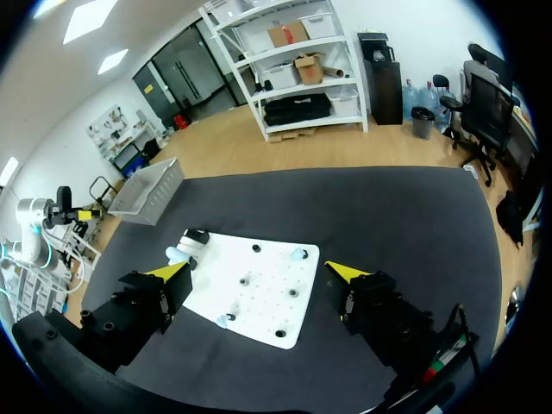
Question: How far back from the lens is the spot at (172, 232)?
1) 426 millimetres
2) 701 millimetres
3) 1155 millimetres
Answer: 1)

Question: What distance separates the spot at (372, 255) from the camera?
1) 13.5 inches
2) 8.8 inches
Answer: 2)

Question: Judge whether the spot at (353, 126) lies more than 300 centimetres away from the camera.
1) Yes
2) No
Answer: 2)

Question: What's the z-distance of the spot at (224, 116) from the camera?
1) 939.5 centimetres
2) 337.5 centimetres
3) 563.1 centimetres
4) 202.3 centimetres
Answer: 2)

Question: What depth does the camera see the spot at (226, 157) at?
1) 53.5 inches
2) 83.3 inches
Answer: 2)

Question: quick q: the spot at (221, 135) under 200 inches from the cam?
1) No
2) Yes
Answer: 2)

